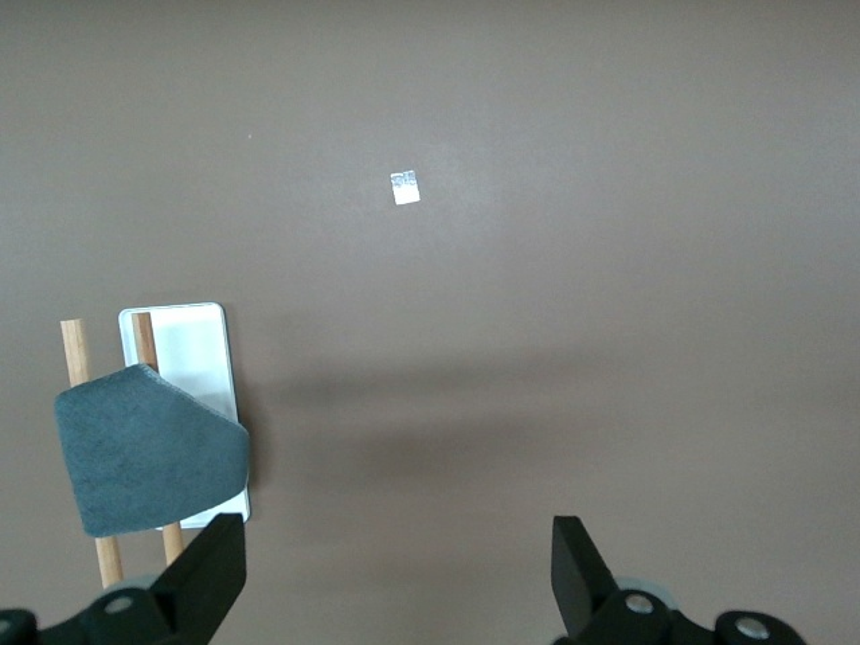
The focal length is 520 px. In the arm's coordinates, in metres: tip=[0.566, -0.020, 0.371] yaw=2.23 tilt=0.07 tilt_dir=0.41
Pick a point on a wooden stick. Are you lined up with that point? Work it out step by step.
Wooden stick: pixel (73, 328)
Going straight down, the gripper lands at: (430, 332)
Error right in the picture: about -0.280 m
Error up in the picture: about 0.029 m
Picture right, in the arm's axes = (cos(yaw), sin(yaw)) = (cos(2.23), sin(2.23)) = (-0.612, 0.790)
Picture up, in the arm's axes = (-sin(yaw), cos(yaw)) = (-0.790, -0.612)
Move = error right * picture right + error up * picture up = -0.280 * (-0.612, 0.790) + 0.029 * (-0.790, -0.612) = (0.148, -0.239) m
New position = tip + move = (0.566, -0.020) + (0.148, -0.239) = (0.714, -0.259) m
Length of the move = sqrt(0.148^2 + (-0.239)^2) = 0.281 m
Lined up (within 0.02 m)? 0.281 >= 0.02, so no
